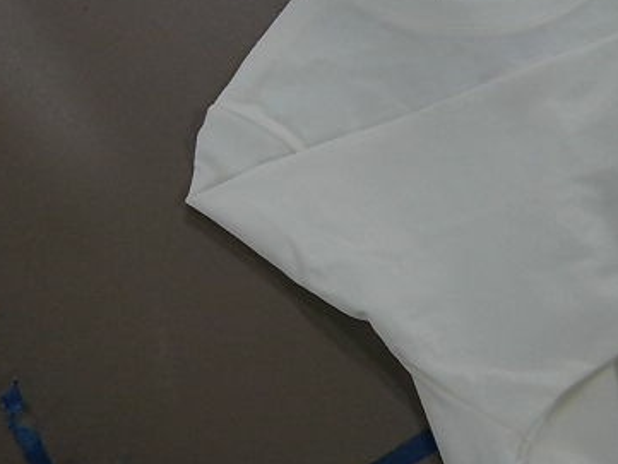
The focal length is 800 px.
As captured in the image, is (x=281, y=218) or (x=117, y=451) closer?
(x=117, y=451)

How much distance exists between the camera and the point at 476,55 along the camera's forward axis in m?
0.436

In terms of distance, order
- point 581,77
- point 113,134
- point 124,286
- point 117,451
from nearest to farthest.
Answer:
point 117,451, point 124,286, point 113,134, point 581,77

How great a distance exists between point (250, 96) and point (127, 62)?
0.070m

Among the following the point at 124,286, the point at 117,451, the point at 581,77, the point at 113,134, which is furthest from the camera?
the point at 581,77

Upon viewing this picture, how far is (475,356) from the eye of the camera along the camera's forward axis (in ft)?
1.232

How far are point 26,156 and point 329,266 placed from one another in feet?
0.534

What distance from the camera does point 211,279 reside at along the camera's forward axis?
383 mm

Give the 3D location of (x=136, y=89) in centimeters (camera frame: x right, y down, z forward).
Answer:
(-9.2, -7.5, 41.4)

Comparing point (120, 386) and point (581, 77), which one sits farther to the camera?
point (581, 77)

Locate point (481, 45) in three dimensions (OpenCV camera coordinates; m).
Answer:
(0.095, -0.102, 0.439)

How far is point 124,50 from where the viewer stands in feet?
1.381

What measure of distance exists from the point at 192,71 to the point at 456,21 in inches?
5.86

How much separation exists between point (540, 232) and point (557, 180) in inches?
1.20

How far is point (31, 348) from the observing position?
36.3cm

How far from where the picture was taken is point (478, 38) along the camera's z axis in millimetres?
440

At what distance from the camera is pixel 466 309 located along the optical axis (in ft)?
1.260

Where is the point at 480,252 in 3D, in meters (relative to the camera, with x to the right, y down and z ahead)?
(0.083, 0.010, 0.397)

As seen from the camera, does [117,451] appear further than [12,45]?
No

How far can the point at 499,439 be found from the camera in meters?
0.361

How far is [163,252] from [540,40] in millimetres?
237

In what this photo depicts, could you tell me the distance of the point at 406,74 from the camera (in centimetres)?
42.9

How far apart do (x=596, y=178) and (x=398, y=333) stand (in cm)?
13.4
